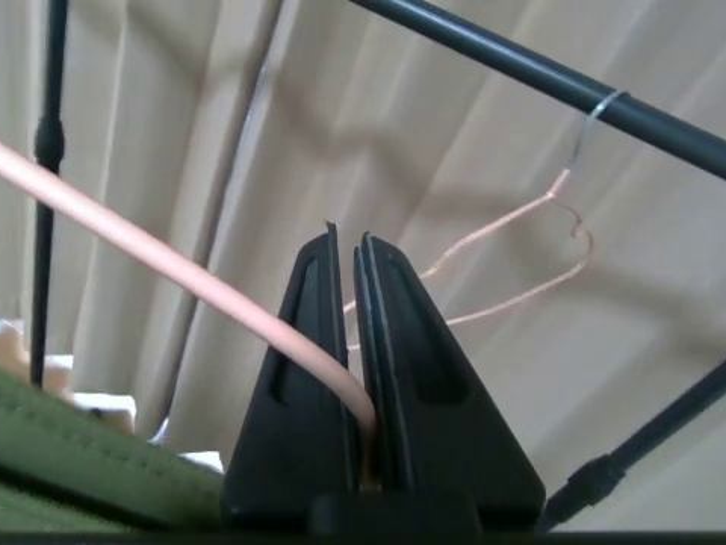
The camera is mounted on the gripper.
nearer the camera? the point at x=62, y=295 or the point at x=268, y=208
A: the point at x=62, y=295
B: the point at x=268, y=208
B
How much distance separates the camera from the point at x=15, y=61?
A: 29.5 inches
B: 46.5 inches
A
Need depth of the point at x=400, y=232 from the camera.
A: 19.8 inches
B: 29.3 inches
B
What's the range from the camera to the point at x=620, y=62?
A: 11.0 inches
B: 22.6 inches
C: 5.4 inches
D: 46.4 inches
B
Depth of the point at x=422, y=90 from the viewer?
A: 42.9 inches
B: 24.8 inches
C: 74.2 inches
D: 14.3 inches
B
